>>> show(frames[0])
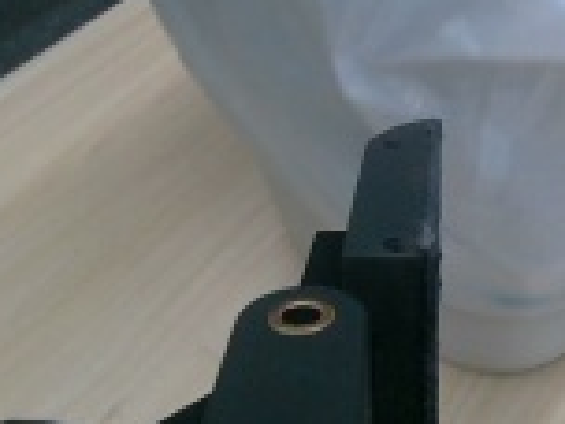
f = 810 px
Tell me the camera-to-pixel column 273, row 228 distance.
16.6 inches
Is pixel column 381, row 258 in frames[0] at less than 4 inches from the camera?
Yes
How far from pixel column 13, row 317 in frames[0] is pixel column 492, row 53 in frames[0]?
12.5 inches
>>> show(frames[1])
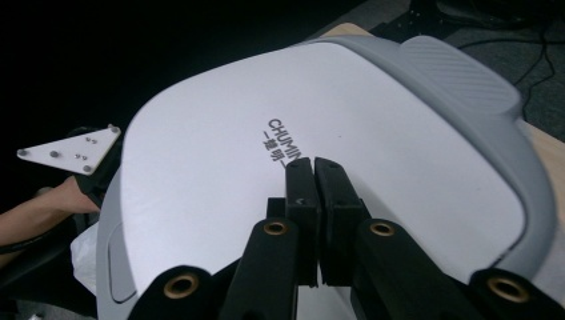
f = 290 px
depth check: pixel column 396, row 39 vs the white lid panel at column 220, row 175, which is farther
Pixel column 396, row 39
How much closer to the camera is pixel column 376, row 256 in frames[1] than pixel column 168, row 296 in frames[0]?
13.7 inches
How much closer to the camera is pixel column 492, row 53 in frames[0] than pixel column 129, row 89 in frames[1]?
38.5 inches
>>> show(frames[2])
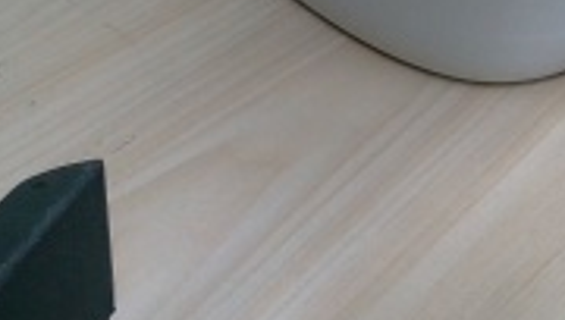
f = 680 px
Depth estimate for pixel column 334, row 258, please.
7.2 inches
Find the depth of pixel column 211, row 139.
8.4 inches
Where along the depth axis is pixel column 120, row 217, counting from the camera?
7.7 inches
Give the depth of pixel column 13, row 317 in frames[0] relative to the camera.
16.7 inches
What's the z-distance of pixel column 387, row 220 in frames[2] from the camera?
7.4 inches
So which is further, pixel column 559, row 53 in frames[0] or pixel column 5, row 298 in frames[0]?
Pixel column 5, row 298 in frames[0]
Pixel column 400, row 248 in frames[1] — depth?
2.4 inches
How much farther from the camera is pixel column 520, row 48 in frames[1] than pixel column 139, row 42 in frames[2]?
37.3 inches
